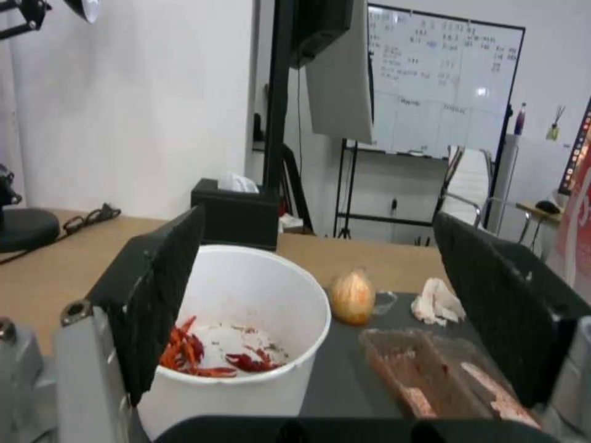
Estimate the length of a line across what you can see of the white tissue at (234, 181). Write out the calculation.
Physical span ≈ 8.9 cm
Endpoints: (219, 179), (255, 184)
Apparent span = sqrt((255 - 219)^2 + (184 - 179)^2) = 36 px
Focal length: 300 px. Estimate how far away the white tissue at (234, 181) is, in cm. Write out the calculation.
Distance from the camera = focal length * physical span / apparent span = 300 * 8.9 / 36 = 74.2 cm
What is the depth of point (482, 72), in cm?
288.7
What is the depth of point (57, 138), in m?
0.727
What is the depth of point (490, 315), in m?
0.090
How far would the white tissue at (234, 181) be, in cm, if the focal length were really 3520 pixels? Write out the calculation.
Distance from the camera = focal length * physical span / apparent span = 3520 * 8.9 / 36 = 870.2 cm
